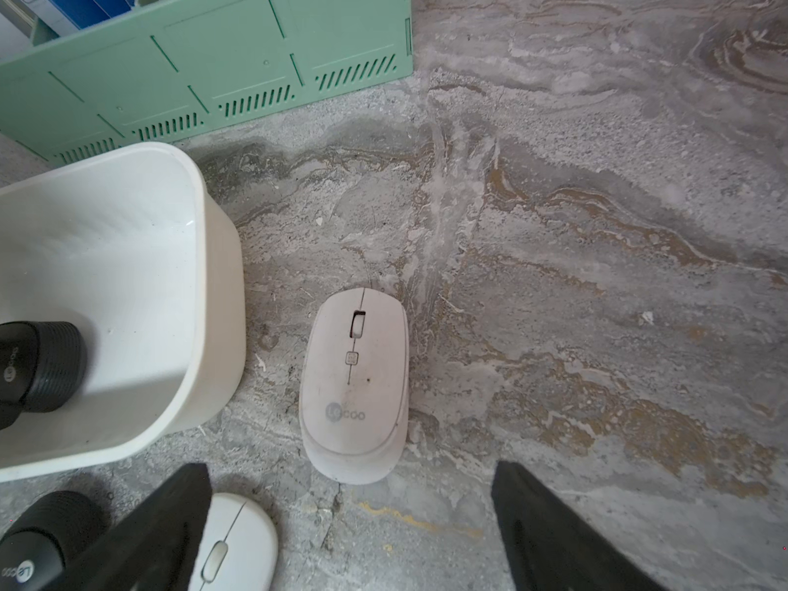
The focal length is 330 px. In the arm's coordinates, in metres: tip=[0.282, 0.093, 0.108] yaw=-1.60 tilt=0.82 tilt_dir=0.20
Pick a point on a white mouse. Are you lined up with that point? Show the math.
White mouse: at (354, 378)
Going straight down, the gripper lands at: (390, 451)
Gap right in the image ≈ -0.017 m
Gap up in the image ≈ 0.034 m
Image right, in the arm's axes = (cos(yaw), sin(yaw)) = (cos(-1.60), sin(-1.60)) = (-0.029, -1.000)
Image up, in the arm's axes = (-sin(yaw), cos(yaw)) = (1.000, -0.029)
Move = gap right × image right + gap up × image up = -0.017 × (-0.029, -1.000) + 0.034 × (1.000, -0.029) = (0.034, 0.016) m
Target = tip + move = (0.282, 0.093) + (0.034, 0.016) = (0.316, 0.109) m
Distance to move = √(0.034² + 0.016²) = 0.038 m
Lined up (within 0.02 m)? 0.038 ≥ 0.02, so no
